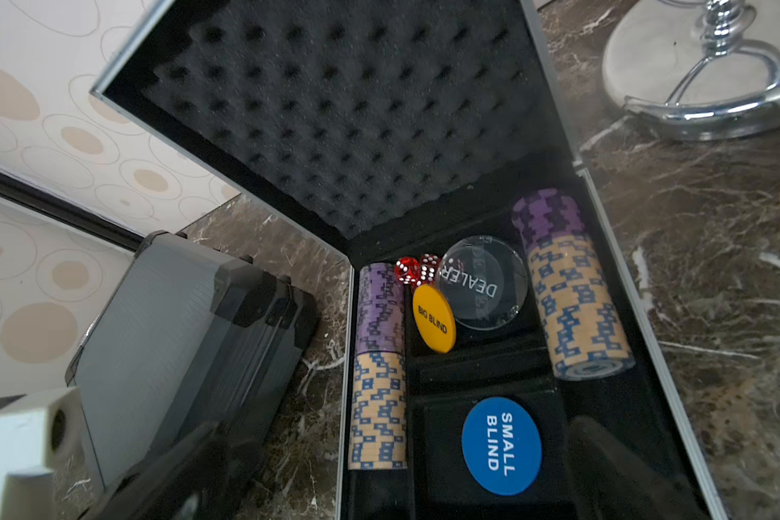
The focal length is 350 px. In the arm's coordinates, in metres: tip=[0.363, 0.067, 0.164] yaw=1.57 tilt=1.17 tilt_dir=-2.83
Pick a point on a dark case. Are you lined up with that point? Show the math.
Dark case: pixel (337, 62)
Going straight down, the gripper lands at: (549, 472)
Gap right in the picture ≈ -0.027 m
Gap up in the picture ≈ 0.170 m
Picture right, in the arm's axes = (cos(yaw), sin(yaw)) = (cos(1.57), sin(1.57)) = (0.001, 1.000)
Picture up, in the arm's axes = (-sin(yaw), cos(yaw)) = (-1.000, 0.001)
Move = gap right × picture right + gap up × picture up = -0.027 × (0.001, 1.000) + 0.170 × (-1.000, 0.001) = (-0.170, -0.027) m
Goal = tip + move = (0.363, 0.067) + (-0.170, -0.027) = (0.193, 0.040) m
Distance to move = √((-0.170)² + (-0.027)²) = 0.172 m
Lined up (within 0.02 m)? 0.172 ≥ 0.02, so no
